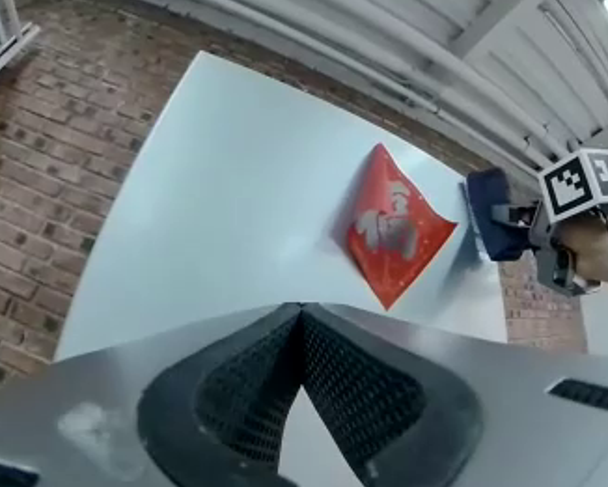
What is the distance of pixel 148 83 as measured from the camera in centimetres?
85.4

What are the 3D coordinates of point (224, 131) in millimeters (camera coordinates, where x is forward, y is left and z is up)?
(254, 78, 107)

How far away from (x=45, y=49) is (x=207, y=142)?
117.4 cm

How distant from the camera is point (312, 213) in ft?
0.900

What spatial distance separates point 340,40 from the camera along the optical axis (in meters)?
1.063

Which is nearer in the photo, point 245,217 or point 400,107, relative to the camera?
point 245,217

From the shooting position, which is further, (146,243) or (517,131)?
(517,131)

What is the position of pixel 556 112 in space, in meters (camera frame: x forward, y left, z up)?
(1.673, -2.067, 0.906)

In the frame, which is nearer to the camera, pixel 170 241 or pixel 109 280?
pixel 109 280

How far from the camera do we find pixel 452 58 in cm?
110.6

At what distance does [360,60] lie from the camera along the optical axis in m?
1.184

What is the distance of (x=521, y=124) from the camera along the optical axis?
142.4cm

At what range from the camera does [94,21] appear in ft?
2.576

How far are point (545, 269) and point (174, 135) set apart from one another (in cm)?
45.9

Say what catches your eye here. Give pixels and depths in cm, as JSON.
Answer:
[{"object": "fridge door", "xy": [234, 215], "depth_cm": 23.8}, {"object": "sticker", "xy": [398, 222], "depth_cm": 31.2}]

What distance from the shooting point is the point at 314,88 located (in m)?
1.235

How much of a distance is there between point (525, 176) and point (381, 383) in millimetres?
2691

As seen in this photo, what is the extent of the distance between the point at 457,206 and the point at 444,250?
9.7 centimetres
